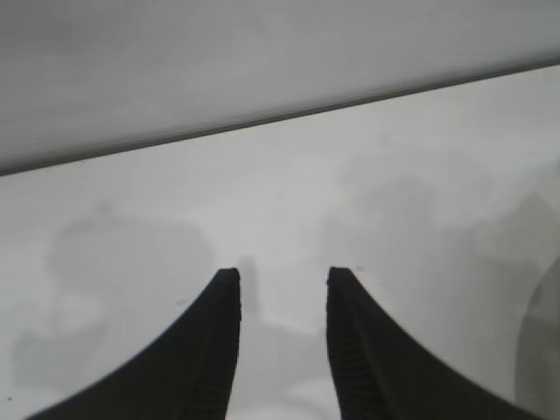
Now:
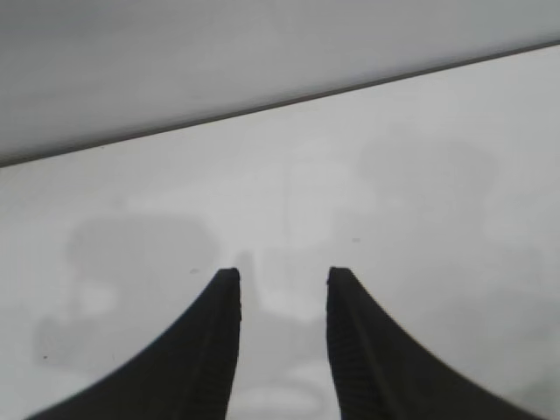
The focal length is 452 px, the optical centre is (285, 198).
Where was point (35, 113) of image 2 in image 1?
[11, 123]
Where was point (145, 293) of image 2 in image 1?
[127, 321]
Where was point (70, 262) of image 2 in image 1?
[44, 287]
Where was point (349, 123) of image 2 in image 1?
[348, 140]
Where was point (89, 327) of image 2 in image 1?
[63, 359]
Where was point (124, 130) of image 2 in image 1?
[109, 144]
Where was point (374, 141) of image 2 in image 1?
[373, 159]
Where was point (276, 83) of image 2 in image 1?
[271, 97]
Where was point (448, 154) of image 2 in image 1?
[451, 174]
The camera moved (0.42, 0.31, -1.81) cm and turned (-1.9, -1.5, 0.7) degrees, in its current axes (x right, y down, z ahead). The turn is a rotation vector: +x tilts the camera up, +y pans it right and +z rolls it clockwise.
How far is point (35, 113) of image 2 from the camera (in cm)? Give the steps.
Match in image 1: (11, 123)
Lens distortion: small
Corrected for the turn = (11, 123) rotated by (1.9, 1.5, -0.7) degrees = (24, 112)
Parallax in x = 24 - 35 = -11 px
Pixels from centre = 24 - 285 = -261 px
Depth = (focal length * move right - pixels from centre * move ahead) / parallax = (452 * 0.42 - (-261) * (-1.81)) / (-11) = (189.84 - 472.41) / (-11) = -282.57 / (-11) = 25.7 cm
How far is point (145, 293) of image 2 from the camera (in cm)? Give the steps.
Match in image 1: (127, 321)
Lens distortion: small
Corrected for the turn = (127, 321) rotated by (1.9, 1.5, -0.7) degrees = (143, 306)
Parallax in y = 306 - 293 = 13 px
Pixels from centre = 306 - 198 = 108 px
Depth = (focal length * move down - pixels from centre * move ahead) / parallax = (452 * 0.31 - 108 * (-1.81)) / 13 = (140.12 - (-195.48)) / 13 = 335.6 / 13 = 25.8 cm
